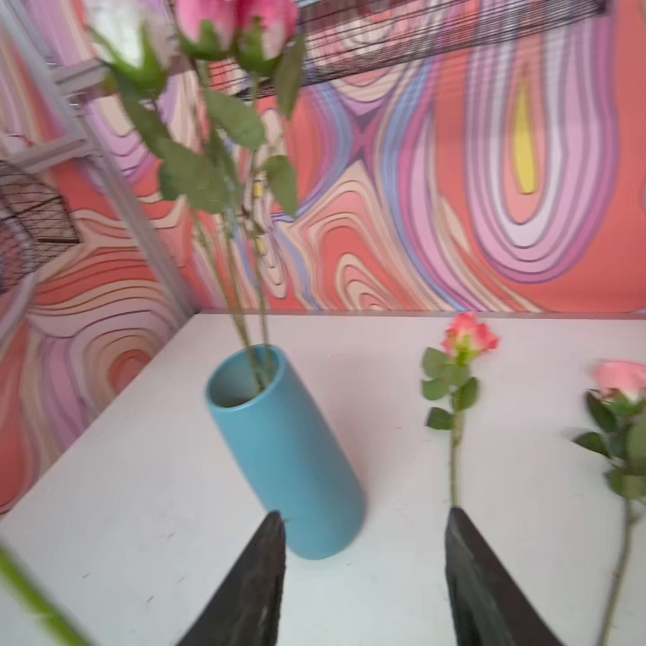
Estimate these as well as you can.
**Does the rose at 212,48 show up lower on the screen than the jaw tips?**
no

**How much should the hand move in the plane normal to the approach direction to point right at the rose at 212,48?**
3.6 inches to the left; 5.2 inches up

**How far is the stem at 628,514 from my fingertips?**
about 14.7 inches

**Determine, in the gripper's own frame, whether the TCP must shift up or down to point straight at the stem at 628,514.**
down

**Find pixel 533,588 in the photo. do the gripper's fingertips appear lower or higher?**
higher

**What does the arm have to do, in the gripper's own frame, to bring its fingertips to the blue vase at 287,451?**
2.1 inches to the left; 5.2 inches down; 6.2 inches forward

